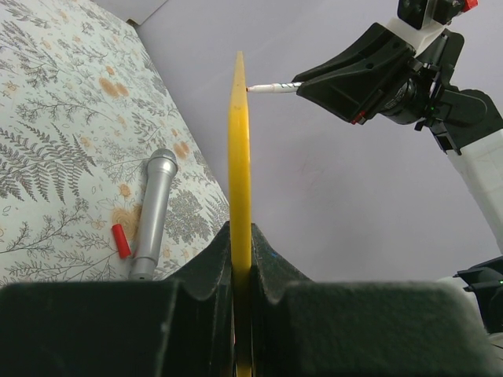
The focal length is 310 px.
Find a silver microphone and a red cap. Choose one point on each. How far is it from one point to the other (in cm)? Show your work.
Silver microphone: pixel (161, 165), depth ≈ 47.9 cm
Red cap: pixel (122, 247), depth ≈ 36.4 cm
Offset in the image plane ≈ 10.7 cm
Depth offset = 47.9 - 36.4 = 11.5 cm
Straight-line distance = √(offset in the image plane² + depth offset²) = √(10.7² + 11.5²) = 15.7 cm
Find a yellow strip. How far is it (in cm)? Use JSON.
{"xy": [240, 195], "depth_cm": 8.9}
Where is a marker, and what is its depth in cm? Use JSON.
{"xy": [269, 88], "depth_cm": 32.0}
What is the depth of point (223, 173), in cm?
77.2
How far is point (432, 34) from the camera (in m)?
0.327
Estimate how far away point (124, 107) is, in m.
0.537
